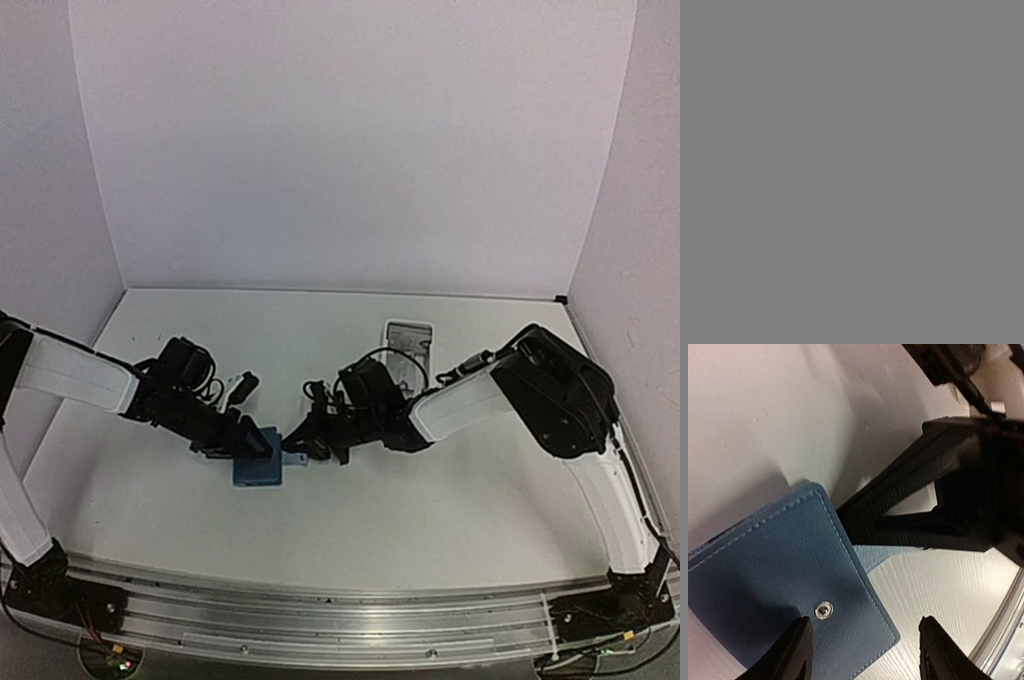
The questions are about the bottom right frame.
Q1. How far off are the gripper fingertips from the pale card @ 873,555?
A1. 0.052 metres

